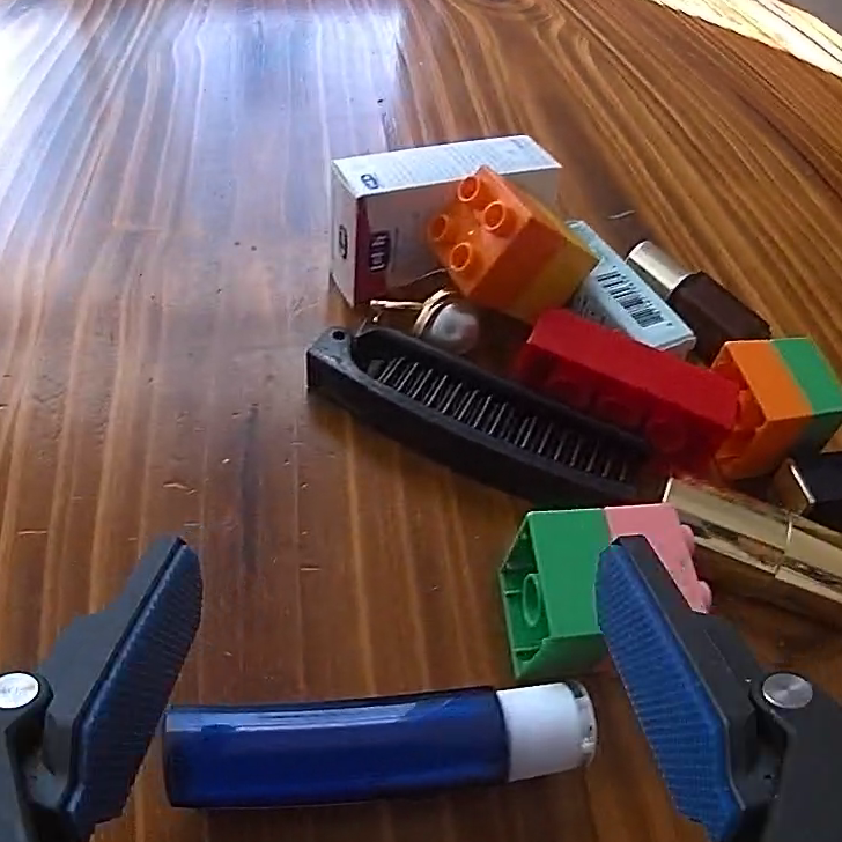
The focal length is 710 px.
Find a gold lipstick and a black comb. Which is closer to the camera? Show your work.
Gold lipstick: pixel (761, 552), depth ≈ 16.7 cm
Black comb: pixel (497, 431), depth ≈ 19.5 cm
Comparison: 16.7 < 19.5
Answer: gold lipstick
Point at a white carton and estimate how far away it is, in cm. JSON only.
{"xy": [382, 197], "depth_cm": 21.2}
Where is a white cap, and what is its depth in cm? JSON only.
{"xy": [549, 719], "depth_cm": 13.0}
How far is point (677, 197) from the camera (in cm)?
31.5
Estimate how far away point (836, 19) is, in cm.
121.2
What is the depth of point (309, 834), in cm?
13.1
